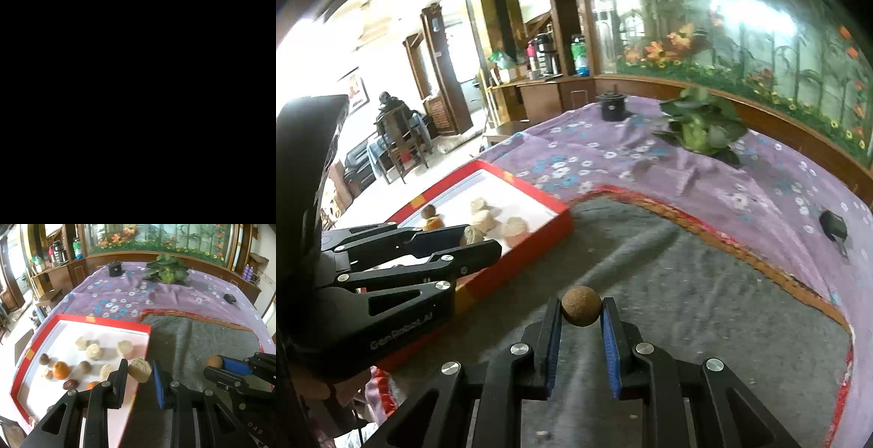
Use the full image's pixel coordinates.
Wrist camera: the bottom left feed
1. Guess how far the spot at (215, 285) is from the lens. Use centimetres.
The estimated depth of the spot at (215, 285) from the camera is 42.6 centimetres.
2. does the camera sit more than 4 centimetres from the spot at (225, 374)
Yes.
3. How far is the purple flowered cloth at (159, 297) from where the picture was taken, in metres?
The purple flowered cloth at (159, 297) lies at roughly 0.327 metres from the camera.
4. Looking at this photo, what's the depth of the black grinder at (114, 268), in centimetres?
The distance between the lens and the black grinder at (114, 268) is 41.8 centimetres.
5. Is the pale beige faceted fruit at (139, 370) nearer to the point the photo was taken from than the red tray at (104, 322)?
Yes.
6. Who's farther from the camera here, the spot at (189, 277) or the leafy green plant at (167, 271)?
Between the leafy green plant at (167, 271) and the spot at (189, 277), the one that lies farther from the camera is the spot at (189, 277).
